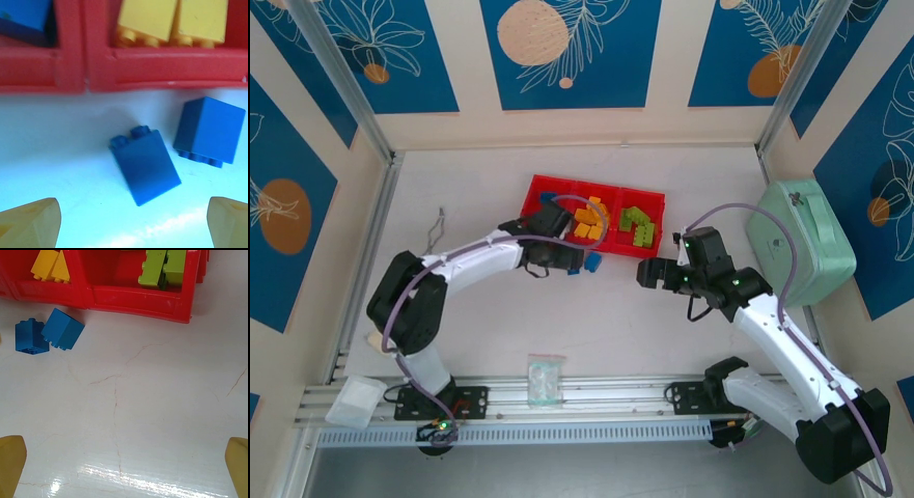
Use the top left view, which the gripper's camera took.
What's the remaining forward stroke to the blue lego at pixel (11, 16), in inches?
2.3in.
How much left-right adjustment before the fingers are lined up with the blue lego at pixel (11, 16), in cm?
Left: 6.6cm.
